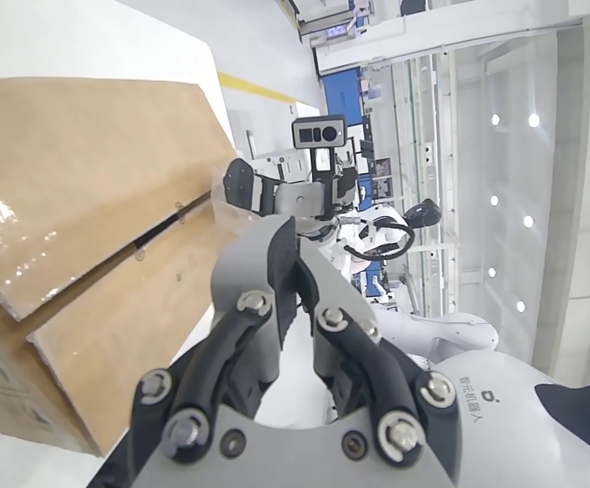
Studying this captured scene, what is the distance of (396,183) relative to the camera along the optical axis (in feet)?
21.361

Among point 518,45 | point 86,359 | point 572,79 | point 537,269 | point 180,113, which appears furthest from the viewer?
point 537,269

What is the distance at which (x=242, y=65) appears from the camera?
261.7 cm

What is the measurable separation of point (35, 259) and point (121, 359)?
96 millimetres

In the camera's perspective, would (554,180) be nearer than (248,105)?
No

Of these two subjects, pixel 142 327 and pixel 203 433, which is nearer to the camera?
pixel 203 433

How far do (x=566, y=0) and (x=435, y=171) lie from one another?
3.467 metres

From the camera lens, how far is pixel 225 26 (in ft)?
7.681

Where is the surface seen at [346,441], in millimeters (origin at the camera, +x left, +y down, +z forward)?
(-11, 42, 61)

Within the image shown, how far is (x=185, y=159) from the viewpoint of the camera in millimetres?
297

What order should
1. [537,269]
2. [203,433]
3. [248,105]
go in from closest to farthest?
[203,433], [248,105], [537,269]

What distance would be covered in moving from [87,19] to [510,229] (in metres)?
7.011

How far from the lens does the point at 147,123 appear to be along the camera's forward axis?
0.255 metres

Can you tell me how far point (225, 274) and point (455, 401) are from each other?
7.8 centimetres

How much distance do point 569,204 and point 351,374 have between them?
6.111m

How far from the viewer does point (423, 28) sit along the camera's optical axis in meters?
4.631

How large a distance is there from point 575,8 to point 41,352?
555.1cm

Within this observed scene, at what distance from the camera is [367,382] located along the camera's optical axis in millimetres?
71

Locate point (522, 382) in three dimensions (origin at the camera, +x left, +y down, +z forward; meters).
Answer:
(-0.350, 0.215, 0.430)

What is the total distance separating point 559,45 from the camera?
383.1cm

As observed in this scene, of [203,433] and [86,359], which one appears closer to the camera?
[203,433]

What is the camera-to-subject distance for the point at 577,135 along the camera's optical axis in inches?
156.19

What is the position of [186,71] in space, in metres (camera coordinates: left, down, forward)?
(0.237, -0.375, 0.611)
